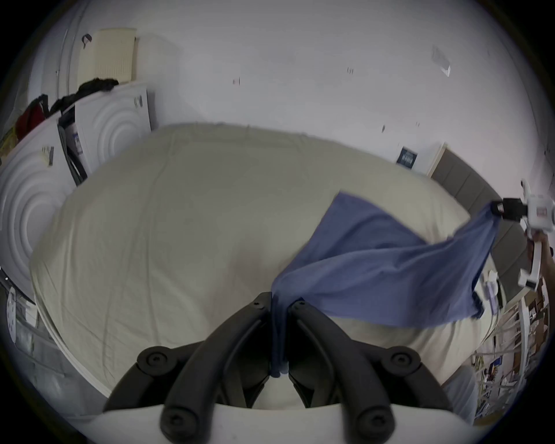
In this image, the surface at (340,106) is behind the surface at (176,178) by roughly 37.7 centimetres.
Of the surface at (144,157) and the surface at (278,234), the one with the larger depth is the surface at (144,157).
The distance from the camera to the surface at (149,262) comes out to 23.9 centimetres.
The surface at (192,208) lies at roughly 34.9 centimetres from the camera.
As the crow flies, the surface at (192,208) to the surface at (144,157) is 45.5 centimetres.
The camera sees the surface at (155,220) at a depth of 30.5 centimetres.
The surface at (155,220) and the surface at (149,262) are 10.9 centimetres apart.
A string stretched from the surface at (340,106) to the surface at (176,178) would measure 97.5 centimetres.
